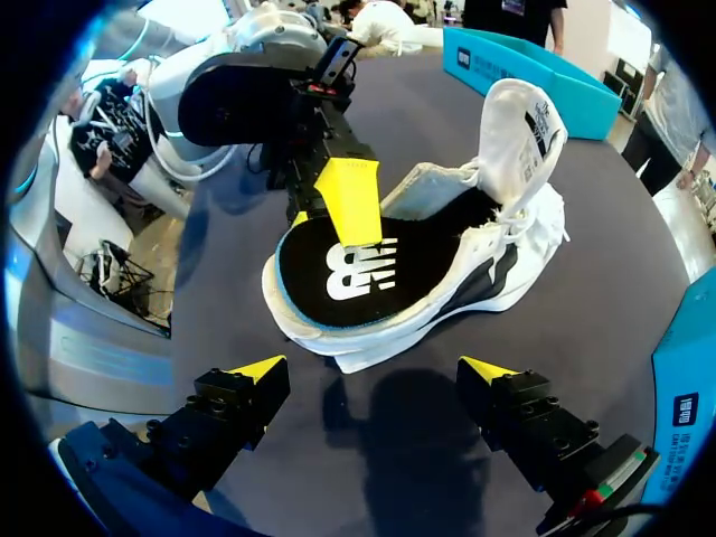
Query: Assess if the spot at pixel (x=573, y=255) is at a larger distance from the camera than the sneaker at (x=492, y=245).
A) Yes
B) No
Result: A
